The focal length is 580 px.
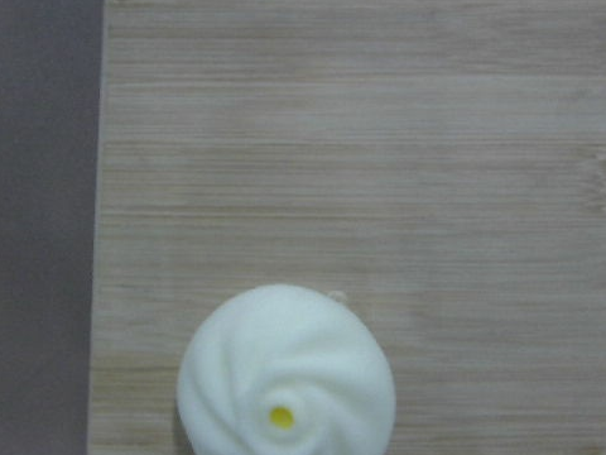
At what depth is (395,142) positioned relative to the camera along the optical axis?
0.183 metres

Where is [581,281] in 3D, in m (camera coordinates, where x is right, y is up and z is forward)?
(0.084, -0.016, 0.182)

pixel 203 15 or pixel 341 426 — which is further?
pixel 203 15

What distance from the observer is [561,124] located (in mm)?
185

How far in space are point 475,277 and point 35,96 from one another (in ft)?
0.509

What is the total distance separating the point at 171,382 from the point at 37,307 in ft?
0.175

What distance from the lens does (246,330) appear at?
0.149 metres

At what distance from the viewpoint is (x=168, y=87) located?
7.15 inches

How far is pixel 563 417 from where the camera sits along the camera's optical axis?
0.585 ft

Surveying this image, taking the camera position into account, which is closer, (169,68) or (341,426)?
(341,426)

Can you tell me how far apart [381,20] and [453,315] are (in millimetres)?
95

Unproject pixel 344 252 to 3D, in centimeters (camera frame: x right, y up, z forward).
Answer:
(1.2, -0.8, 18.0)

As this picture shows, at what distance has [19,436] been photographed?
7.27 inches

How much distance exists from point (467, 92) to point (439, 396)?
94 mm

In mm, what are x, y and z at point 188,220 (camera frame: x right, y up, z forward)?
(-35, 2, 179)

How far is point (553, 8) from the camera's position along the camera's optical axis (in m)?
0.188

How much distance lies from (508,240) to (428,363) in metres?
0.045

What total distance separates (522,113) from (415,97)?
1.31 inches

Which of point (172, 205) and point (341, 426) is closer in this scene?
point (341, 426)

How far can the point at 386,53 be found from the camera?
185 mm

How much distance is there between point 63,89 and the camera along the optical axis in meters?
0.193
